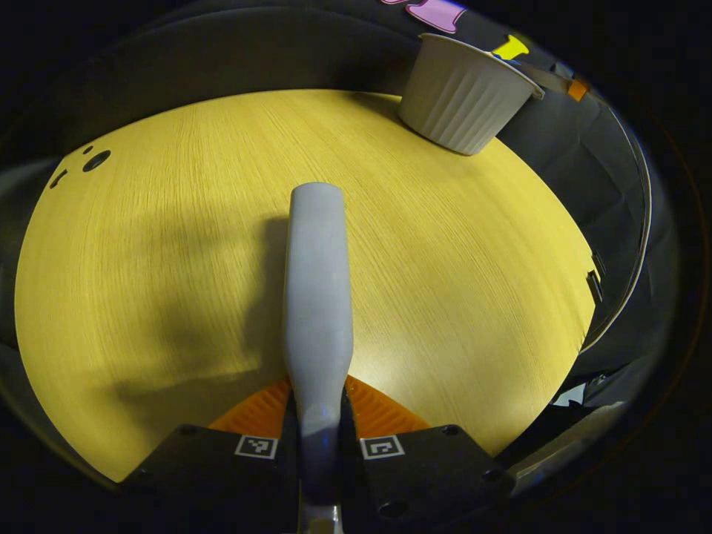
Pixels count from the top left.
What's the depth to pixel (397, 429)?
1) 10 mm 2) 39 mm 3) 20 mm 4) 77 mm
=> 4)
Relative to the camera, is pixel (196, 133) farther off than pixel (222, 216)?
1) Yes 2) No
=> 1)
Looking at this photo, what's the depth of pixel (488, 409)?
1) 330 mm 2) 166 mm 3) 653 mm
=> 2)
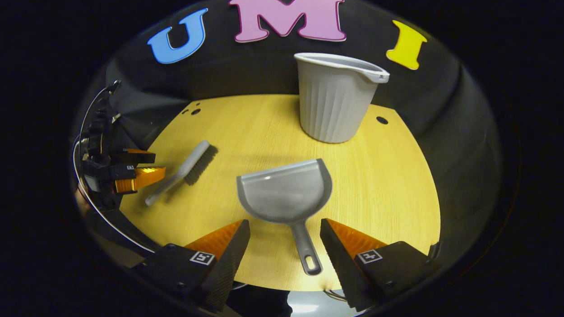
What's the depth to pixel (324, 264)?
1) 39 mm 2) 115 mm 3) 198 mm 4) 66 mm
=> 3)
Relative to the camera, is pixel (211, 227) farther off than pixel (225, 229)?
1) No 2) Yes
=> 2)
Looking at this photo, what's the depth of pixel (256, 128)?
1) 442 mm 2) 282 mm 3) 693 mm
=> 1)
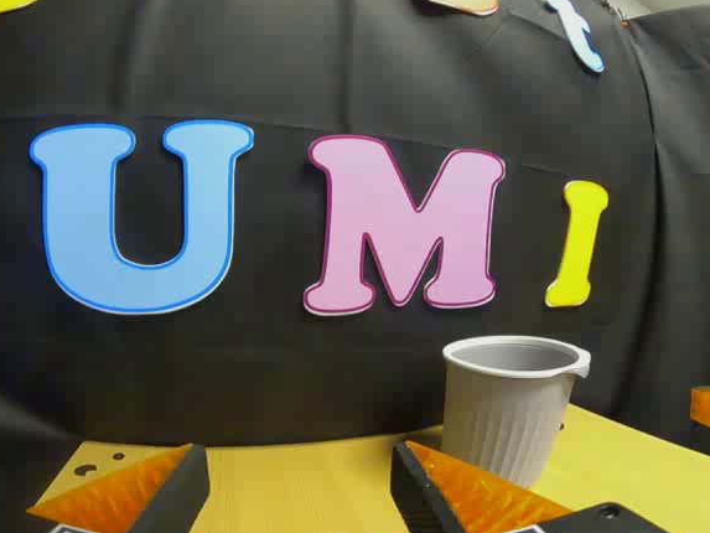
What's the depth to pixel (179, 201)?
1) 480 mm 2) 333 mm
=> 1)
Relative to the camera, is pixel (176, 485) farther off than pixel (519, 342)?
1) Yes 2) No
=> 2)
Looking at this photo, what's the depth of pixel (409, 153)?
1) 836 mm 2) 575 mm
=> 2)
